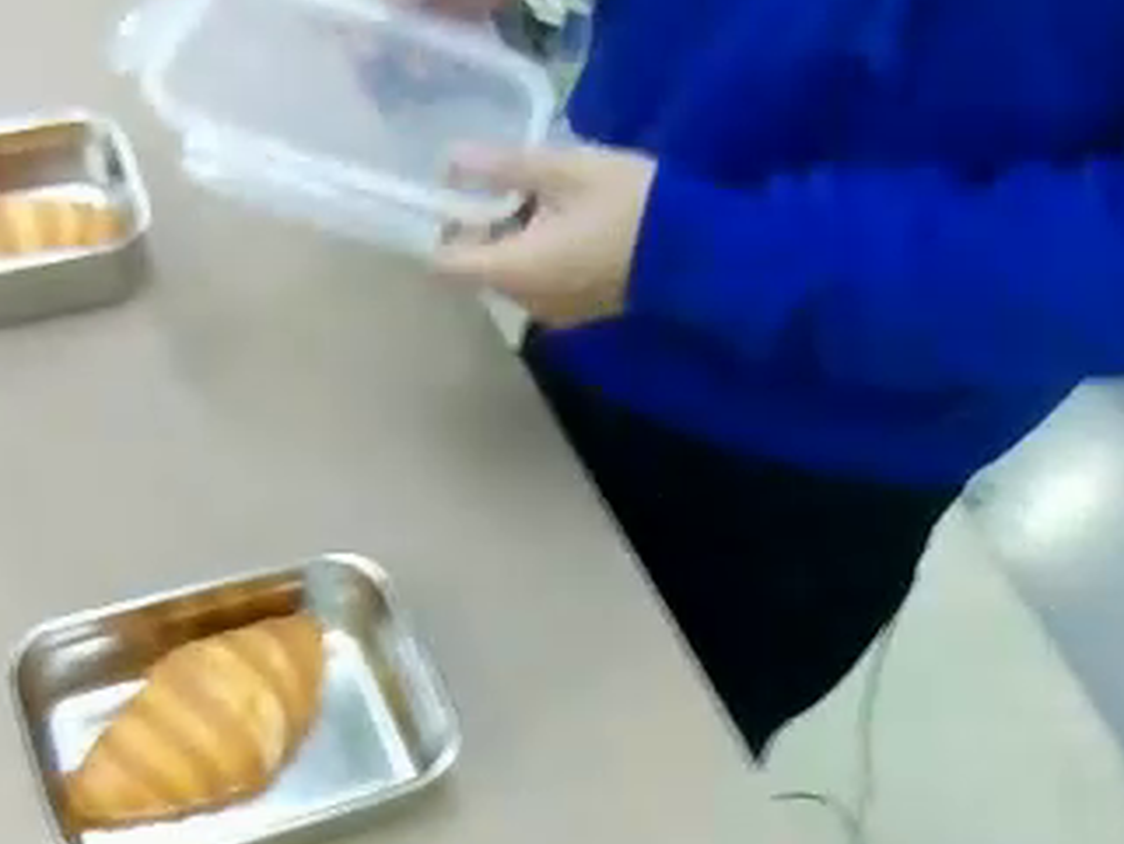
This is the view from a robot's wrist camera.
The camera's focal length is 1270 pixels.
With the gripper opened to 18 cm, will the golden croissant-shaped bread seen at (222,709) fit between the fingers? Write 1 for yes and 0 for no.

1

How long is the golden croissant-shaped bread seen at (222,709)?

Somewhere around 11.0 cm.

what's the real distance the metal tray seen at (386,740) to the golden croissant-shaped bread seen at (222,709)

roughly 8.9 cm

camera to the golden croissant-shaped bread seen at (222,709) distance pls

55.7 cm or so.

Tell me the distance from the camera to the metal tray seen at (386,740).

The metal tray seen at (386,740) sits about 60.8 cm away.

